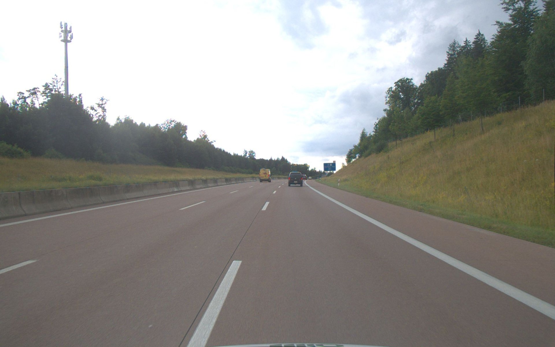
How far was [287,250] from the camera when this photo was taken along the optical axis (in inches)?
368

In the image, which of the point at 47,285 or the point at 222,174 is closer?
the point at 47,285

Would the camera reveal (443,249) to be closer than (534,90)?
Yes

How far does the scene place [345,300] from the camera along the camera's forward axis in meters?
5.70

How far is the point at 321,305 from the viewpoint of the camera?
5.47 m

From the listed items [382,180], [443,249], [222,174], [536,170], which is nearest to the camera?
[443,249]

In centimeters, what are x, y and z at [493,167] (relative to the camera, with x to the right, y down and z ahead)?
(1193, -16, 2631)

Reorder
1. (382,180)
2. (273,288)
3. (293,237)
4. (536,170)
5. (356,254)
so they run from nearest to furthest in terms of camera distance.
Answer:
(273,288) → (356,254) → (293,237) → (536,170) → (382,180)

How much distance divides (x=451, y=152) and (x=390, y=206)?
2113cm

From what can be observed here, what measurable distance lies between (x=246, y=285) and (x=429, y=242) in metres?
5.69

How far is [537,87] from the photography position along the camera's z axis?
48.8 metres

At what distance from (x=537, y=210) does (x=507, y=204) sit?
8.85ft

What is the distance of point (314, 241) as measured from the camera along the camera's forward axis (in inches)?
424

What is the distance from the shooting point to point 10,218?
1517 centimetres

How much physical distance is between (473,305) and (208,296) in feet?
10.5

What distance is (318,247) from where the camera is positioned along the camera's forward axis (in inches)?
382

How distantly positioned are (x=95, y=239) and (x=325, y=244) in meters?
5.22

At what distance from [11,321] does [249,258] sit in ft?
13.9

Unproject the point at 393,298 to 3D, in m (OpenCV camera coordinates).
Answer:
(1.39, 1.52, 5.81)

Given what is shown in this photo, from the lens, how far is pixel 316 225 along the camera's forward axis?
14082 millimetres

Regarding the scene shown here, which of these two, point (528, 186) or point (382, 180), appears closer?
point (528, 186)

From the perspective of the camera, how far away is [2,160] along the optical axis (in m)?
62.5

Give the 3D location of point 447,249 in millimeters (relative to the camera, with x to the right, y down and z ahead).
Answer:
(3385, 1551, 9575)
